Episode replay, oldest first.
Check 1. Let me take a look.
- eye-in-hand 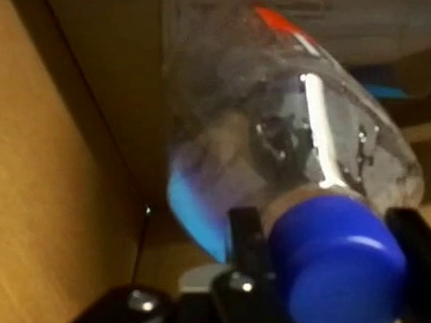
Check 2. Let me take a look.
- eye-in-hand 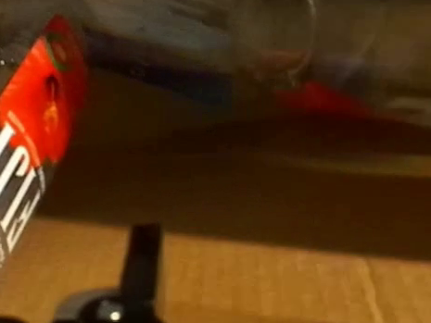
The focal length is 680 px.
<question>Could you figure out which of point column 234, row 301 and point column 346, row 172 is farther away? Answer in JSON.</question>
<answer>{"value": "point column 346, row 172"}</answer>
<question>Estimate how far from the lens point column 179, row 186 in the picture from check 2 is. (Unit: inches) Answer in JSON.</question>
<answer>{"value_in": 12.3}</answer>
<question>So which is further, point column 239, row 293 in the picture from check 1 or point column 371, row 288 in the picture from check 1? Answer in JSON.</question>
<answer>{"value": "point column 371, row 288 in the picture from check 1"}</answer>
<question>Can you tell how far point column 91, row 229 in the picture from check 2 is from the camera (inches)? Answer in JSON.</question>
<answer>{"value_in": 11.2}</answer>
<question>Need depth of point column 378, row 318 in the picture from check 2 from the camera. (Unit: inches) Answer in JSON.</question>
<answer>{"value_in": 7.7}</answer>
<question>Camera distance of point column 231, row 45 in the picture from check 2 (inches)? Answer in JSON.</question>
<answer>{"value_in": 12.1}</answer>
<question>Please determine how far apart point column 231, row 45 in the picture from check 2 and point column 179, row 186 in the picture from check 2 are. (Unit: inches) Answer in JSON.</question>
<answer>{"value_in": 2.7}</answer>
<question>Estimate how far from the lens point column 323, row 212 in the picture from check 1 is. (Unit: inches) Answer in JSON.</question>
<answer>{"value_in": 6.1}</answer>
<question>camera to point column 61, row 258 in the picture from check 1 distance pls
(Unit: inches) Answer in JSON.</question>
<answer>{"value_in": 9.3}</answer>
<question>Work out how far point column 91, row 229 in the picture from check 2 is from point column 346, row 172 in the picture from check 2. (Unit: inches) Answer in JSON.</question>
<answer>{"value_in": 4.4}</answer>
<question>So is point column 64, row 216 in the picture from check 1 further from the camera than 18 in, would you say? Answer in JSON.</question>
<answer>{"value": false}</answer>
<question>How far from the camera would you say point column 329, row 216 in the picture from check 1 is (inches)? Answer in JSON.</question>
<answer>{"value_in": 6.0}</answer>
